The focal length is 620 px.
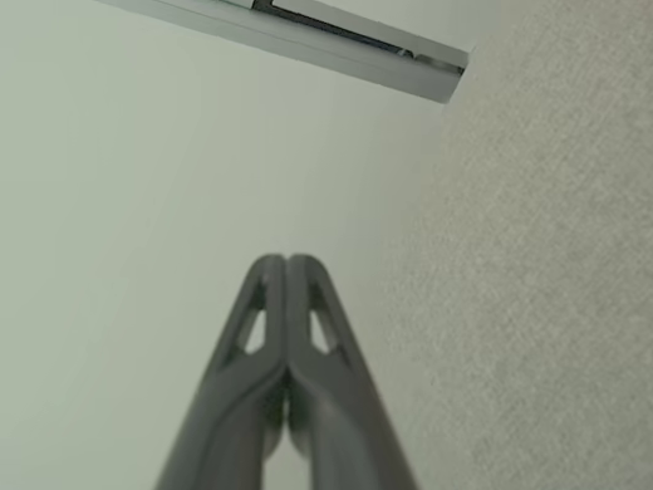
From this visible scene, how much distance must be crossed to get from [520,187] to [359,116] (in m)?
0.458

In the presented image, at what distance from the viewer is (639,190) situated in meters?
0.211

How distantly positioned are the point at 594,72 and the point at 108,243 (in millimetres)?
684

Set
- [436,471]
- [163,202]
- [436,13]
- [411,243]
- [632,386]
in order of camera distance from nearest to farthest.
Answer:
[632,386] → [436,471] → [411,243] → [436,13] → [163,202]

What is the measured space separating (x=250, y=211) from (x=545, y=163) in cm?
55.4

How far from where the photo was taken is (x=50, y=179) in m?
0.738

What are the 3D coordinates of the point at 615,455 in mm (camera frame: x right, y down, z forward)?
(90, 65, 194)

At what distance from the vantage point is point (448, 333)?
31.0 centimetres

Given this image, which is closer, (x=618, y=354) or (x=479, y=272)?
(x=618, y=354)

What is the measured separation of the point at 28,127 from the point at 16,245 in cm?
18.1

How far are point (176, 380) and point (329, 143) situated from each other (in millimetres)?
476

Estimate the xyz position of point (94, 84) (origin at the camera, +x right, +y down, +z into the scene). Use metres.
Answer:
(-0.261, -0.181, 0.671)

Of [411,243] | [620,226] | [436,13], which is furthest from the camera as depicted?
[436,13]

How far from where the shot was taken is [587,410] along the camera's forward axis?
21.0cm

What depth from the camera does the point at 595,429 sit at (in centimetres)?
20.4

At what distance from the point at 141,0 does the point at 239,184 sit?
23.9 cm

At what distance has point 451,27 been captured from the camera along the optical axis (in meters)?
0.667

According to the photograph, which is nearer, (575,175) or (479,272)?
(575,175)

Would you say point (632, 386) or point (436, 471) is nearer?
point (632, 386)

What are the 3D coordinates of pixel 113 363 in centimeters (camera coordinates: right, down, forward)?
(-33.3, 18.3, 93.8)

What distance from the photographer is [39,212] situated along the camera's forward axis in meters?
0.766

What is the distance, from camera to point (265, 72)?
0.677 metres

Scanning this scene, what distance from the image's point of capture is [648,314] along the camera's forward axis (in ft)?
0.640
